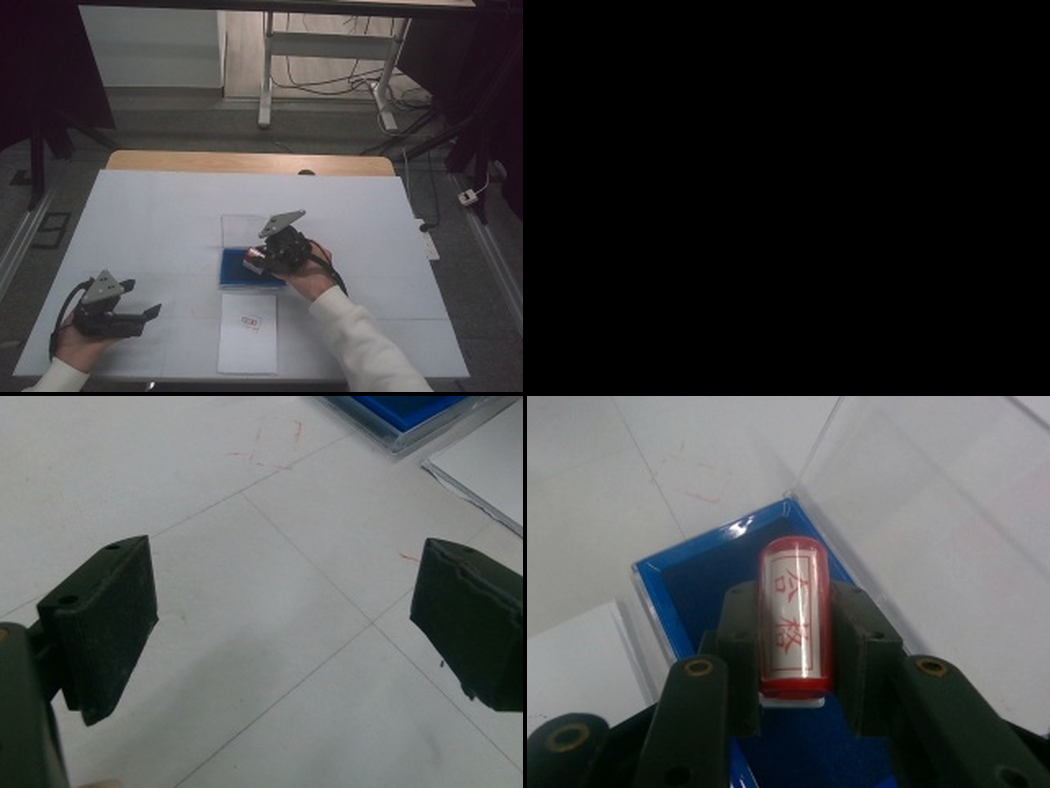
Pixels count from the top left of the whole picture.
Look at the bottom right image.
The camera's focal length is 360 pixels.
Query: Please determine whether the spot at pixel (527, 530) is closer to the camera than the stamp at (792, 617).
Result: nope
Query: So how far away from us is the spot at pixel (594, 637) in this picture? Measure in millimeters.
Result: 151 millimeters
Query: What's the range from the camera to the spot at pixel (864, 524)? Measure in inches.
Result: 7.6 inches
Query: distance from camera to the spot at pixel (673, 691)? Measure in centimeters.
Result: 6.3 centimeters
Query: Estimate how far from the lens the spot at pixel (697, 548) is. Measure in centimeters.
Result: 16.2 centimeters
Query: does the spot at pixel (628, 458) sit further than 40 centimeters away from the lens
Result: nope
